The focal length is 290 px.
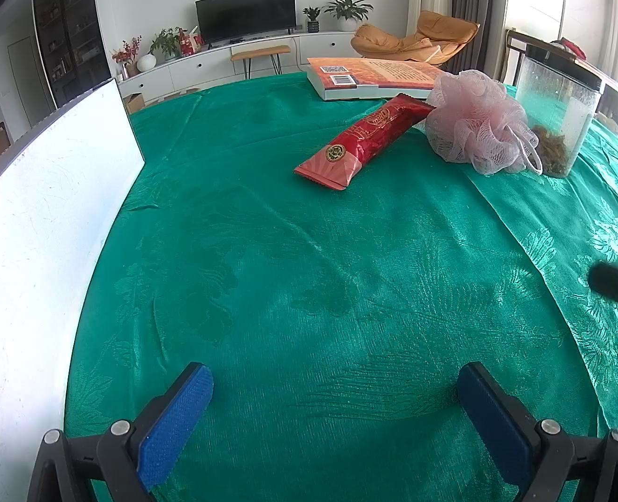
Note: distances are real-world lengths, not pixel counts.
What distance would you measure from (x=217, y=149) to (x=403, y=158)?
0.156 metres

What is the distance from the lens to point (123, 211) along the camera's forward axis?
0.193m

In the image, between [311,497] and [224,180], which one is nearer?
[311,497]

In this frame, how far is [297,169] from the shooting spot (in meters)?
0.191

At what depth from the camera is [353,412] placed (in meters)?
0.093

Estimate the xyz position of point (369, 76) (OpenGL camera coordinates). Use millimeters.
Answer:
(68, 215, -301)

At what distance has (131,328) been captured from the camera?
12.3 centimetres

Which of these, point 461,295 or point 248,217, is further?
point 248,217

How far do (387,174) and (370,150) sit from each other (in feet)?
0.067

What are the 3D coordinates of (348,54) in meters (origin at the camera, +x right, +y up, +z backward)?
(0.301, 1.763, -2.126)

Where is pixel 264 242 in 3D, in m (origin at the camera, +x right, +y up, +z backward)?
(-0.024, 0.005, -0.154)

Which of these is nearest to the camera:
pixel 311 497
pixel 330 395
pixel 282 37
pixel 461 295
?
pixel 311 497

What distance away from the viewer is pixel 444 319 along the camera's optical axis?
0.375 ft

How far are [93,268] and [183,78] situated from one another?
104.83 inches

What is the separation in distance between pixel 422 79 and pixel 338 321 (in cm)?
33.7

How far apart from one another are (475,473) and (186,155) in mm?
296

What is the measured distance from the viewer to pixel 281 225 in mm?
162

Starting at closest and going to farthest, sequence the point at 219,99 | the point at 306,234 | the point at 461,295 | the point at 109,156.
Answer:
1. the point at 461,295
2. the point at 306,234
3. the point at 109,156
4. the point at 219,99

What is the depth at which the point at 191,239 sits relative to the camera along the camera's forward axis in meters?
0.161

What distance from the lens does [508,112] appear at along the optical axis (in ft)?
0.507

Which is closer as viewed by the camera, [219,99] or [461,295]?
[461,295]

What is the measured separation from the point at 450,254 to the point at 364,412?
92 mm

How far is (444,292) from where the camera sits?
124 mm
